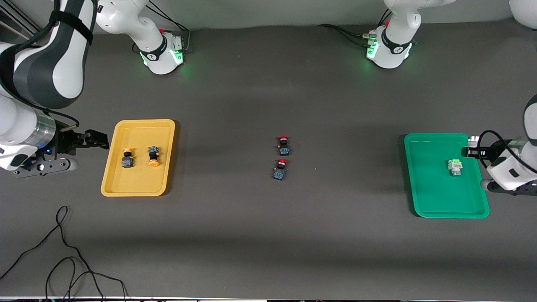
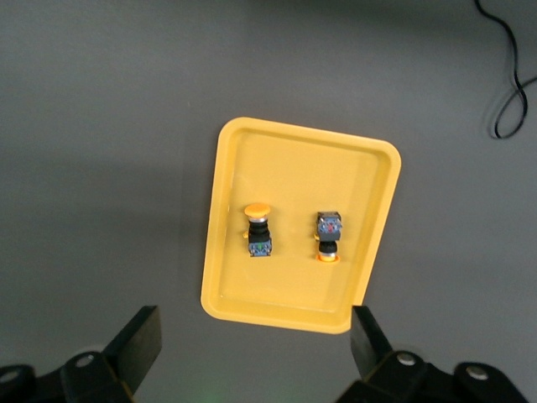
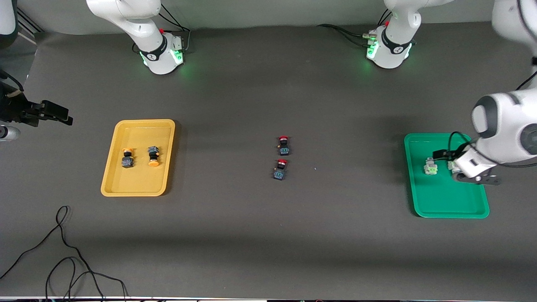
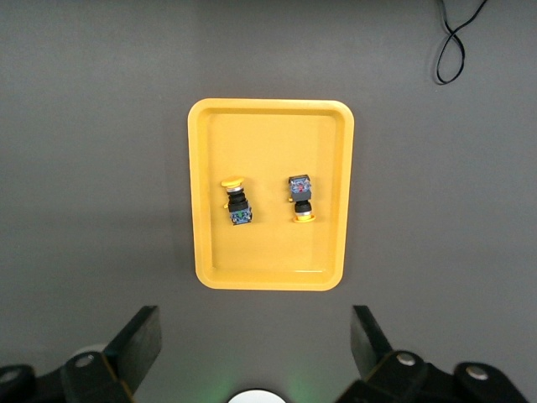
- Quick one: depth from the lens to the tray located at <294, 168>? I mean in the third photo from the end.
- about 49.9 centimetres
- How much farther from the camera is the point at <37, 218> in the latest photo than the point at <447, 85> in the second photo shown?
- 13.4 centimetres
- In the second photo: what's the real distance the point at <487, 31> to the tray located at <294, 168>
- about 32.6 centimetres
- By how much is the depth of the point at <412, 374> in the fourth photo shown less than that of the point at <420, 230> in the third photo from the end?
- 43.6 centimetres
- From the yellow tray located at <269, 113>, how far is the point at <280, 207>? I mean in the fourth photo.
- about 16.4 centimetres
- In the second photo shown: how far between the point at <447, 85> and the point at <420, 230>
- about 22.6 centimetres
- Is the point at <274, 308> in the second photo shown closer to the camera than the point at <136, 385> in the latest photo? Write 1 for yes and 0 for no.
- 0
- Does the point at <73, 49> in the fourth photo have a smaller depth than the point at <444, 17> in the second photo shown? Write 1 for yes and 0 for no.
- 0
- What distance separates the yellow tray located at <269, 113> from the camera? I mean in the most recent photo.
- about 53.7 centimetres
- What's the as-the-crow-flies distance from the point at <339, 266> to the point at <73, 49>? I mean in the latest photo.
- about 57.6 centimetres
